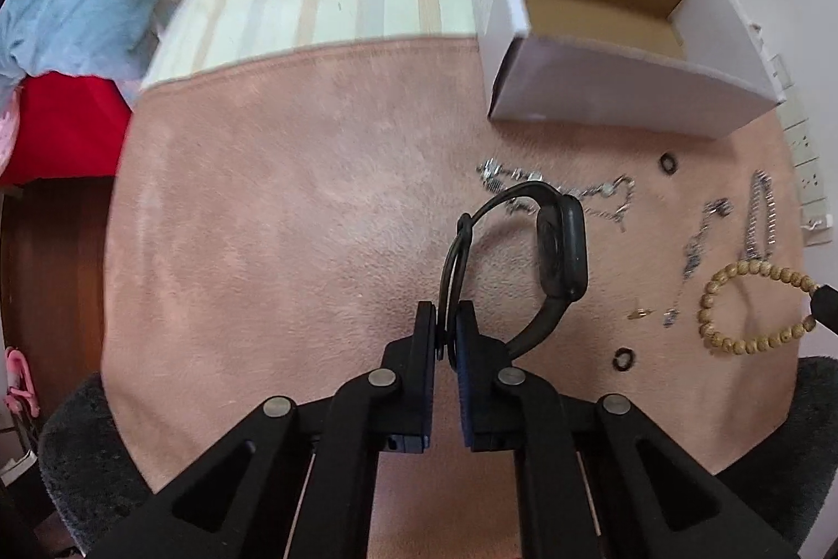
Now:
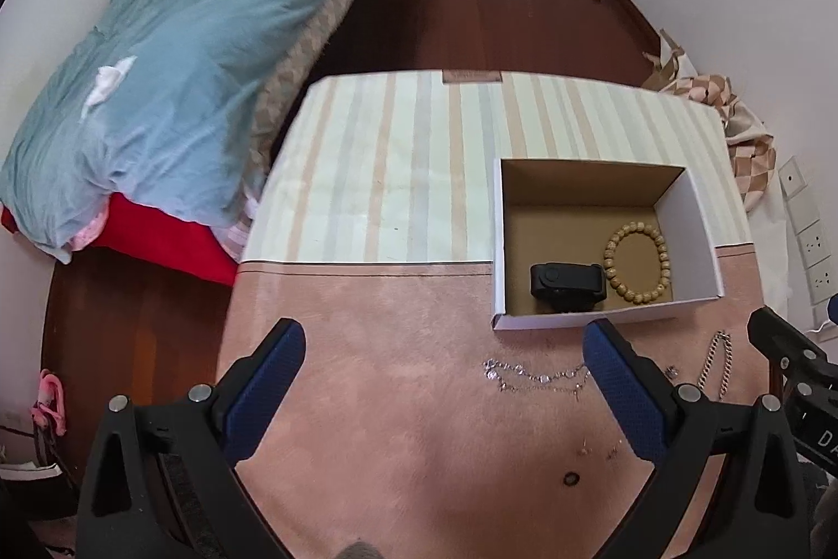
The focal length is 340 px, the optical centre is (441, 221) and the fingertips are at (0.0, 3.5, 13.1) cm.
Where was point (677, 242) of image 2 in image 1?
[704, 48]
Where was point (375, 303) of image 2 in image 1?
[306, 96]
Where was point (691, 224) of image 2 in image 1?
[724, 23]
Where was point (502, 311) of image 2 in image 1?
[525, 29]
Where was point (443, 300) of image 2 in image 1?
[410, 79]
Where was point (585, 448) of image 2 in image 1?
[641, 309]
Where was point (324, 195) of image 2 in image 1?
out of view
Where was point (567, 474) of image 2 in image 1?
[618, 352]
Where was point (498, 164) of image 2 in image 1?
out of view
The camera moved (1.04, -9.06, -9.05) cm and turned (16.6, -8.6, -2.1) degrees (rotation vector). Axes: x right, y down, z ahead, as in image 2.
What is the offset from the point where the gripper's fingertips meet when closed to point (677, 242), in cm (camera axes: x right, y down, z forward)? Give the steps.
Same point in image 1: (704, 48)
Lens distortion: too large to triangulate
Estimated depth ≈ 25.7 cm
Right of the camera ≈ 21.6 cm
Down from the camera ≈ 1.9 cm
Offset = (right, down, depth) − fingertips = (21.6, 1.9, 25.7) − (0.0, 3.5, 13.1) = (21.6, -1.6, 12.6) cm
Would closing now pinch that exact spot? no
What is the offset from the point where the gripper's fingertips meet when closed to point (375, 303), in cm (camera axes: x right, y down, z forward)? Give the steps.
Same point in image 1: (306, 96)
Lens distortion: too large to triangulate
Estimated depth ≈ 28.5 cm
Right of the camera ≈ -5.8 cm
Down from the camera ≈ 7.0 cm
Offset = (right, down, depth) − fingertips = (-5.8, 7.0, 28.5) − (0.0, 3.5, 13.1) = (-5.8, 3.5, 15.4) cm
Would closing now pinch that exact spot? no
